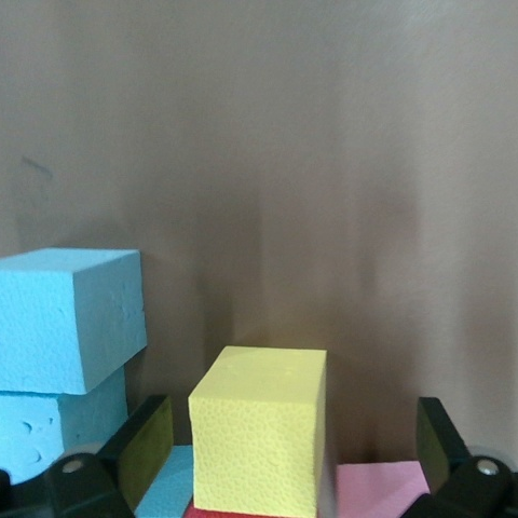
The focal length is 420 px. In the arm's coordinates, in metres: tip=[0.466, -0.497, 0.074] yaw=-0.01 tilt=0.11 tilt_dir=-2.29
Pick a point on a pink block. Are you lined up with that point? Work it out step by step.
Pink block: at (380, 490)
Where the gripper would land: (302, 389)
Offset right in the picture ~ 0.040 m
Offset up in the picture ~ -0.095 m
Picture right, in the arm's axes = (cos(yaw), sin(yaw)) = (cos(-0.01), sin(-0.01)) = (1.000, -0.010)
Picture up, in the arm's axes = (-sin(yaw), cos(yaw)) = (0.010, 1.000)
Move = offset right * picture right + offset up * picture up = 0.040 * (1.000, -0.010) + (-0.095) * (0.010, 1.000) = (0.039, -0.095) m
Target = tip + move = (0.466, -0.497) + (0.039, -0.095) = (0.505, -0.592) m
Length of the move = sqrt(0.039**2 + (-0.095)**2) = 0.103 m
Lined up (within 0.02 m)? 0.103 >= 0.02, so no
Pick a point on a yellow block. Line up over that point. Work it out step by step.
Yellow block: at (258, 401)
Where the gripper would land: (302, 389)
Offset right in the picture ~ -0.019 m
Offset up in the picture ~ -0.001 m
Picture right, in the arm's axes = (cos(yaw), sin(yaw)) = (cos(-0.01), sin(-0.01)) = (1.000, -0.010)
Picture up, in the arm's axes = (-sin(yaw), cos(yaw)) = (0.010, 1.000)
Move = offset right * picture right + offset up * picture up = -0.019 * (1.000, -0.010) + (-0.001) * (0.010, 1.000) = (-0.019, -0.001) m
Target = tip + move = (0.466, -0.497) + (-0.019, -0.001) = (0.447, -0.498) m
Length of the move = sqrt((-0.019)**2 + (-0.001)**2) = 0.019 m
Lined up to begin with (within 0.02 m)? 0.019 < 0.02, so yes
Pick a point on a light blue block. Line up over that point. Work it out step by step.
Light blue block: at (59, 315)
Where the gripper would land: (302, 389)
Offset right in the picture ~ -0.110 m
Offset up in the picture ~ 0.035 m
Picture right, in the arm's axes = (cos(yaw), sin(yaw)) = (cos(-0.01), sin(-0.01)) = (1.000, -0.010)
Picture up, in the arm's axes = (-sin(yaw), cos(yaw)) = (0.010, 1.000)
Move = offset right * picture right + offset up * picture up = -0.110 * (1.000, -0.010) + 0.035 * (0.010, 1.000) = (-0.110, 0.036) m
Target = tip + move = (0.466, -0.497) + (-0.110, 0.036) = (0.356, -0.461) m
Length of the move = sqrt((-0.110)**2 + 0.036**2) = 0.116 m
Lined up to begin with (within 0.02 m)? 0.116 >= 0.02, so no
